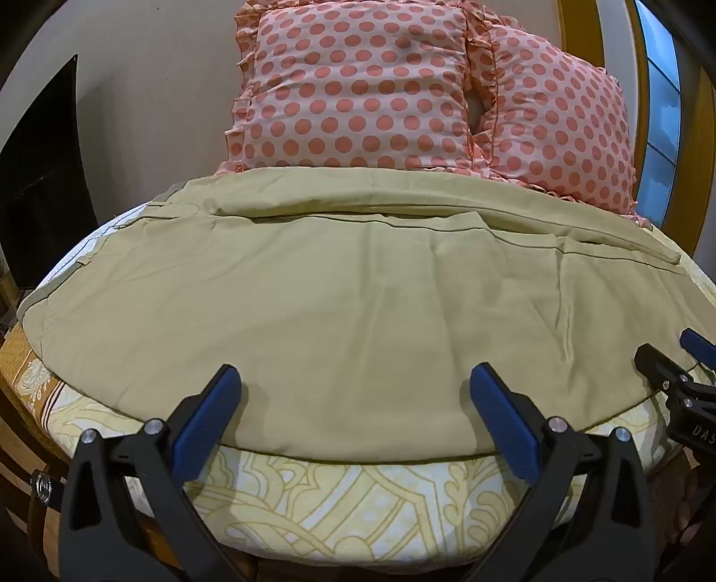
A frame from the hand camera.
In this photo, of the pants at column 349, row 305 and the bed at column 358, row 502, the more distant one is the pants.
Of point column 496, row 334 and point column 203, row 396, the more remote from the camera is point column 496, row 334.
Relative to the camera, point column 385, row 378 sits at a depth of one hundred twelve millimetres.
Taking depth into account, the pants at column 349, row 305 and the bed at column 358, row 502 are ninety-six millimetres apart.
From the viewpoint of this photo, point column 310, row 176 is three hundred forty-one millimetres away.
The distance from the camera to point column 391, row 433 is ninety-five millimetres.
